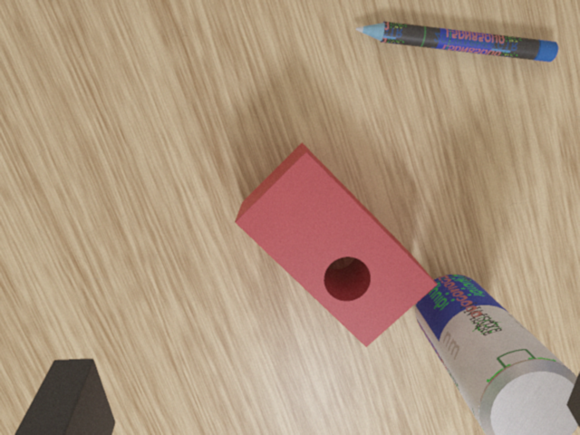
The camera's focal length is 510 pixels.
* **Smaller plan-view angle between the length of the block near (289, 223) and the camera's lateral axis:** 45°
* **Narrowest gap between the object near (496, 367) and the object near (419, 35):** 15.2 cm
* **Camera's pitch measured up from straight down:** 13°
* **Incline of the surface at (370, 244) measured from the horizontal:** 0°
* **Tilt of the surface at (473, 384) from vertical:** 0°
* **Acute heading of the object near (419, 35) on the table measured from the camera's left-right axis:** 6°
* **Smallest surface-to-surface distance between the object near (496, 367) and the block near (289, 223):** 2.2 cm
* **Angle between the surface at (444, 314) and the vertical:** 0°
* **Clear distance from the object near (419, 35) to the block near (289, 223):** 8.0 cm
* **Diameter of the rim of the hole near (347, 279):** 2.9 cm
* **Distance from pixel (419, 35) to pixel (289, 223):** 14.7 cm
